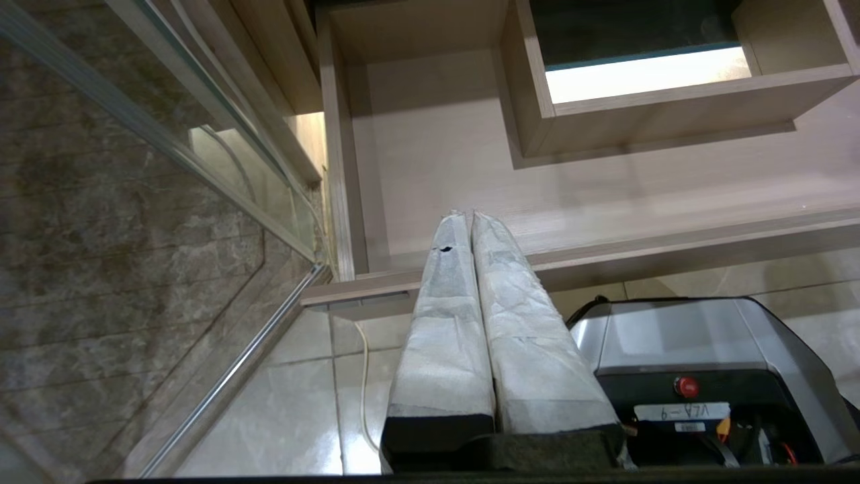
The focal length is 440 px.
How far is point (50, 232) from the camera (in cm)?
88.6
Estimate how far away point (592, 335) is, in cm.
59.9
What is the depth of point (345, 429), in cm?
80.7
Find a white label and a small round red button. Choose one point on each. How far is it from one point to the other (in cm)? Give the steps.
White label: pixel (670, 412), depth ~ 57.8 cm
Small round red button: pixel (685, 384), depth ~ 57.6 cm
Offset across the image ~ 4.3 cm
Depth offset = 57.8 - 57.6 = 0.2 cm
Total distance = sqrt(offset across the image**2 + depth offset**2) = sqrt(4.3**2 + 0.2**2) = 4.3 cm
